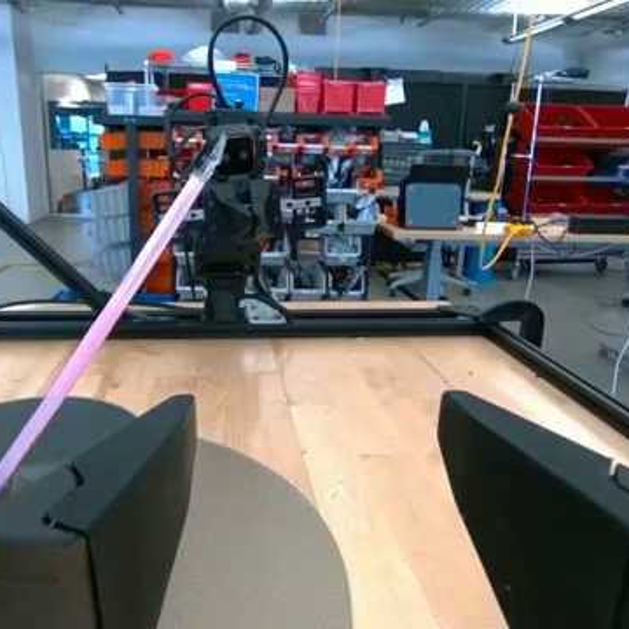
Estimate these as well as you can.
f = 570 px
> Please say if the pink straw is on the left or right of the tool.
left
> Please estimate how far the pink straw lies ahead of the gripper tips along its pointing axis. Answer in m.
about 0.107 m
